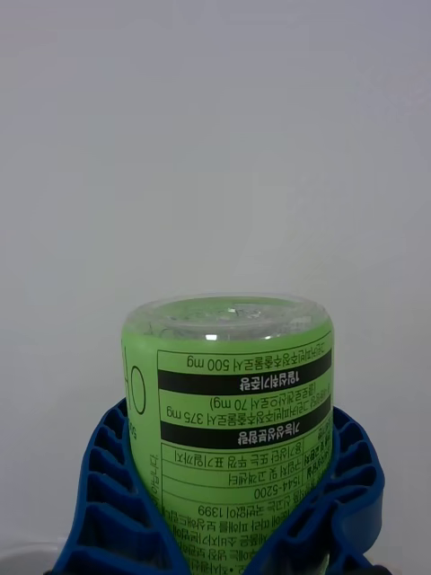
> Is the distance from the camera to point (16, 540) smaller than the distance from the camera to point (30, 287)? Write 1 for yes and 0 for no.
0
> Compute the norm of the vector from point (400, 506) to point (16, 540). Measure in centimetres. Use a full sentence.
Going straight from point (400, 506) to point (16, 540) covers 28.9 cm.
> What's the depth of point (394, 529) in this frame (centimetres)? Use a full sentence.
Looking through the camera, point (394, 529) is about 20.8 cm away.
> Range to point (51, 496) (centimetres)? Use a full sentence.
The camera is separated from point (51, 496) by 26.0 cm.
